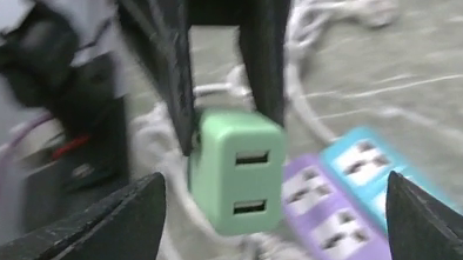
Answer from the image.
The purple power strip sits 0.331m from the camera.
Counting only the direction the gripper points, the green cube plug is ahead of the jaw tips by 0.012m.
